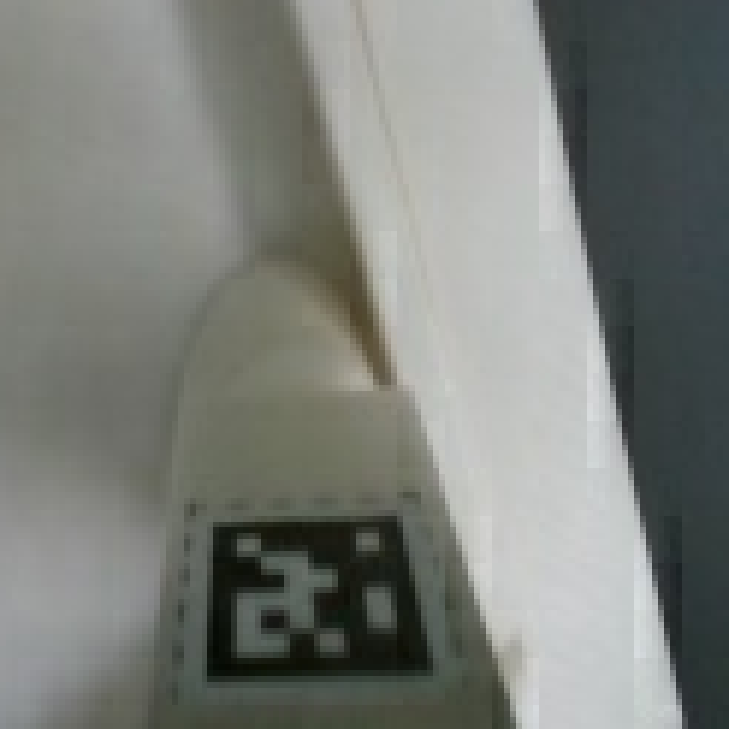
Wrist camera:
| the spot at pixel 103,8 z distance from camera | 0.14 m. |
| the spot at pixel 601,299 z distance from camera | 0.17 m. |
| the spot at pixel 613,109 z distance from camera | 0.16 m. |
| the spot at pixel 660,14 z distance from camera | 0.16 m. |
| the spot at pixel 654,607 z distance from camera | 0.15 m. |
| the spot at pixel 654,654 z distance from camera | 0.15 m. |
